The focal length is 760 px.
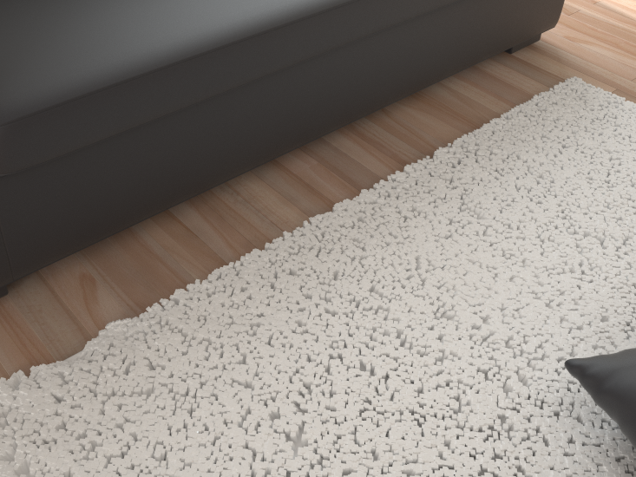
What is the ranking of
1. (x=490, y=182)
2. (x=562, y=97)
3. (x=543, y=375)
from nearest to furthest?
(x=543, y=375), (x=490, y=182), (x=562, y=97)

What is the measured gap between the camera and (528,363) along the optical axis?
5.15 feet

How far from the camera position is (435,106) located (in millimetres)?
2324

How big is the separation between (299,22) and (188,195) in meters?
0.49

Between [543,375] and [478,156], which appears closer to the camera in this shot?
[543,375]

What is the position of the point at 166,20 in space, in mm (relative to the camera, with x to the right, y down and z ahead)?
(-337, -483, 1655)

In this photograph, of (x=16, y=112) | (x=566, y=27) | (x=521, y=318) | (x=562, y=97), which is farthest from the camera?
(x=566, y=27)

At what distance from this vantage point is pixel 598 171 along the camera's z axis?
6.75 feet

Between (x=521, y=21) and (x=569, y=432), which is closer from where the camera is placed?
(x=569, y=432)

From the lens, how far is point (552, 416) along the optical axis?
1.47 m

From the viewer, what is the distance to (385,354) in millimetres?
1562

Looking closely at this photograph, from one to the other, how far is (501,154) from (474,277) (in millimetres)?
491

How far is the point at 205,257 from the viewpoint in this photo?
1792 millimetres

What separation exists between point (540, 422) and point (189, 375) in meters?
0.66

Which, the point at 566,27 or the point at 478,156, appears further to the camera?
the point at 566,27

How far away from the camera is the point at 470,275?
68.7 inches

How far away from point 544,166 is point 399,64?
0.49 meters

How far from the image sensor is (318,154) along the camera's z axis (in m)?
2.11

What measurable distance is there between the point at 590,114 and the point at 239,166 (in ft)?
3.58

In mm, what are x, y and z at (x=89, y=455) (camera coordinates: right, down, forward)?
(-396, 374, 1367)

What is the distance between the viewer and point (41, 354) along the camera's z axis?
5.14ft

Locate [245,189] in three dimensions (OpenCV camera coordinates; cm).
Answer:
(-19, -13, 198)

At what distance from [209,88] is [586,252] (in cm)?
96
